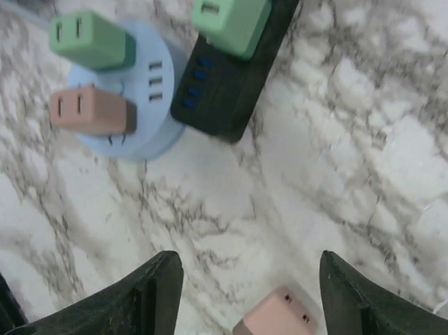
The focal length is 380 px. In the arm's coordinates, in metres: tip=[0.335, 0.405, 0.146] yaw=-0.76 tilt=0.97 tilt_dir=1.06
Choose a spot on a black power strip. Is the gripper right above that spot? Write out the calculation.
Black power strip: at (223, 80)
Where the gripper would land: (318, 245)
Gap right in the picture ≈ -0.057 m
Gap up in the picture ≈ 0.117 m
Picture right, in the arm's axes = (cos(yaw), sin(yaw)) = (cos(-0.76), sin(-0.76)) = (0.725, -0.689)
Picture up, in the arm's axes = (-sin(yaw), cos(yaw)) = (0.689, 0.725)
Move = gap right * picture right + gap up * picture up = -0.057 * (0.725, -0.689) + 0.117 * (0.689, 0.725) = (0.039, 0.124) m
New position = tip + move = (0.335, 0.405) + (0.039, 0.124) = (0.374, 0.529) m
Distance to move = sqrt(0.039^2 + 0.124^2) = 0.130 m
Lined up (within 0.02 m)? 0.130 >= 0.02, so no
